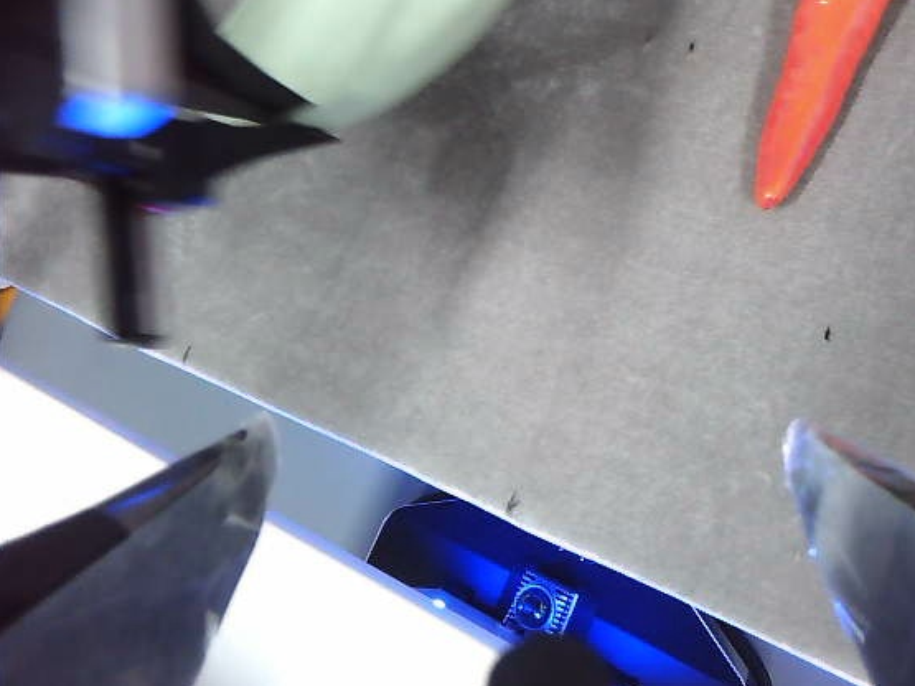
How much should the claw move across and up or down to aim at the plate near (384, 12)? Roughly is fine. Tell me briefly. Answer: Jog 62 millimeters left and 71 millimeters up.
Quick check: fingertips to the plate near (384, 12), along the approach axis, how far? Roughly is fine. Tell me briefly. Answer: Roughly 215 millimeters.
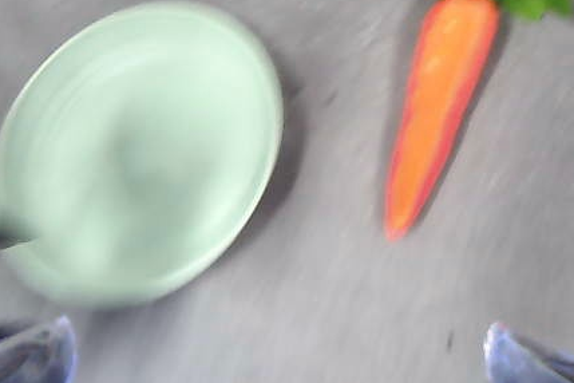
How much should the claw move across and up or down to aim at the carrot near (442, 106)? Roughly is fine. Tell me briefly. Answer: Jog 89 millimeters right and 11 millimeters up.
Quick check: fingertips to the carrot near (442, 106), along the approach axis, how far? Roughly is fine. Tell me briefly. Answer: Roughly 224 millimeters.
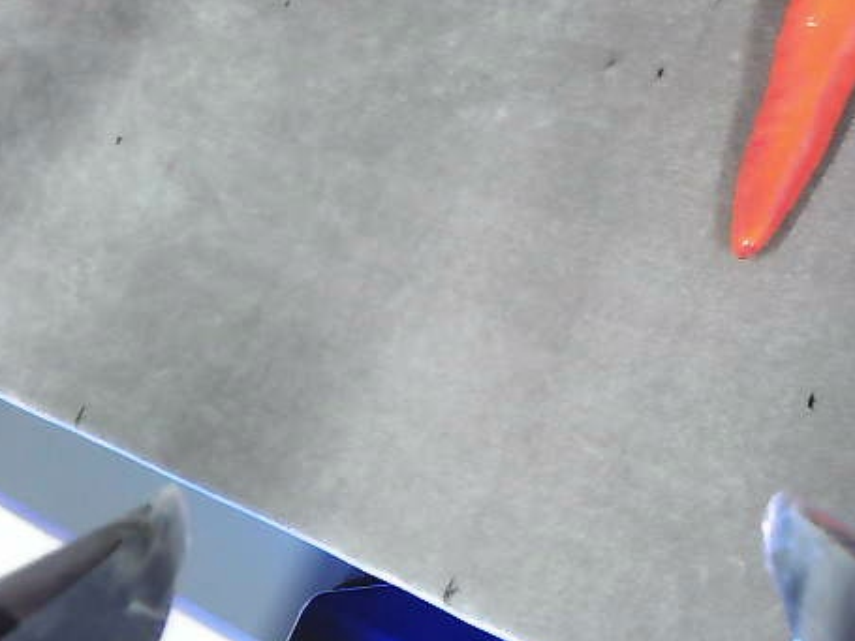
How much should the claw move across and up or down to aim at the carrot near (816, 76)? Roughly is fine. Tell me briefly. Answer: Jog 134 millimeters right and 53 millimeters up.
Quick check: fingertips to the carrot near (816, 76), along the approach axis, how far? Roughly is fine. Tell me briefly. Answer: Roughly 242 millimeters.
